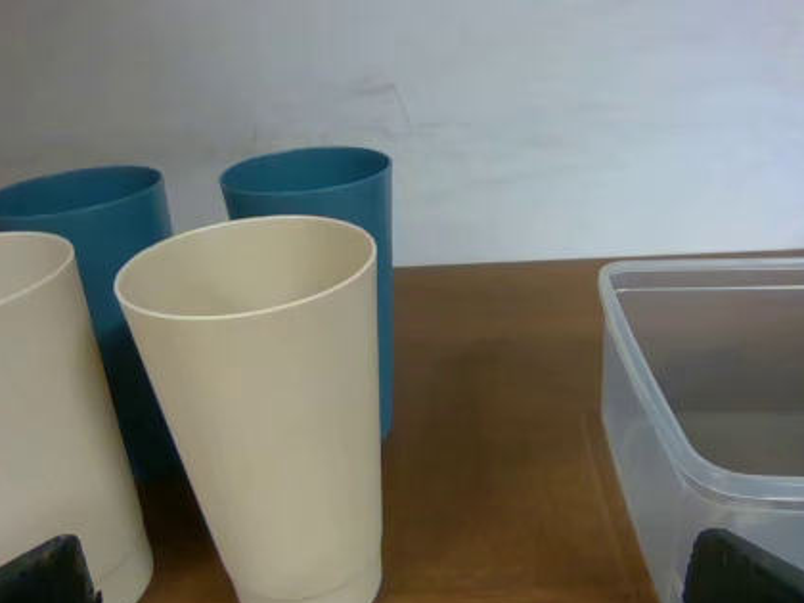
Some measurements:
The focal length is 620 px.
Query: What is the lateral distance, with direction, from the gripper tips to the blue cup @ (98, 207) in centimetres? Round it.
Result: That's 14 cm left.
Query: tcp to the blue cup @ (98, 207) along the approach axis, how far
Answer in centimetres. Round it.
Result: 21 cm or so.
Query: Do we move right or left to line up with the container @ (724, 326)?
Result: Right, I think.
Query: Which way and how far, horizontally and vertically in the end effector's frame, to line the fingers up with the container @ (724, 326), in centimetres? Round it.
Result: The gripper should go 19 cm right and 8 cm down.
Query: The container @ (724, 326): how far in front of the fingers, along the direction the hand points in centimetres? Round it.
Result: Approximately 26 cm.
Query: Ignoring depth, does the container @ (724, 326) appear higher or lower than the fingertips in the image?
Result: In the image, the container @ (724, 326) appears higher than the fingertips.
